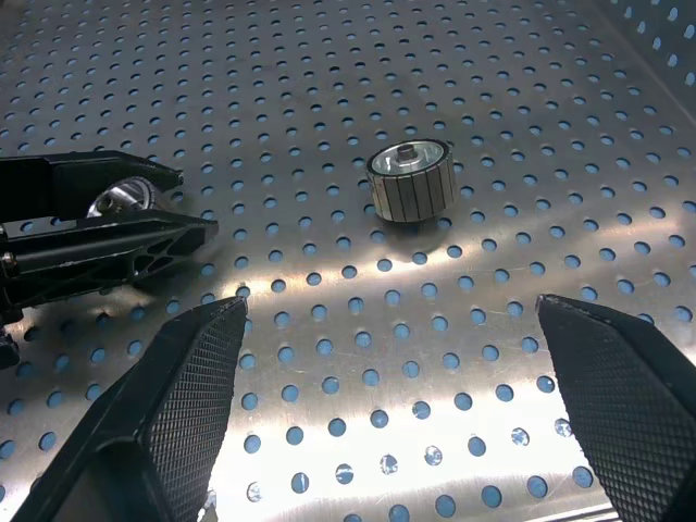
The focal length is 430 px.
Prompt: Which has the lower depth value, pixel (266,446) or pixel (20,187)?
Response: pixel (266,446)

Prompt: Which has the lower depth value, pixel (587,263) or pixel (539,166)?
Response: pixel (587,263)

Prompt: Which has the lower depth value, pixel (278,84) or pixel (631,230)?
Response: pixel (631,230)

Prompt: Checking: how far is pixel (20,187) from pixel (278,84) (centimeters)?
Response: 17.0

Prompt: How far away does pixel (40,157) sit from the point where this was shot (centimeters)?
Response: 21.0

Prompt: Judging from the image, how far is pixel (40,157) from pixel (539,166) (centimeters)?
Response: 26.1

Prompt: Give the 3D distance separating pixel (266,446) and pixel (587,263). Report lengths in centimeters.
Response: 17.1

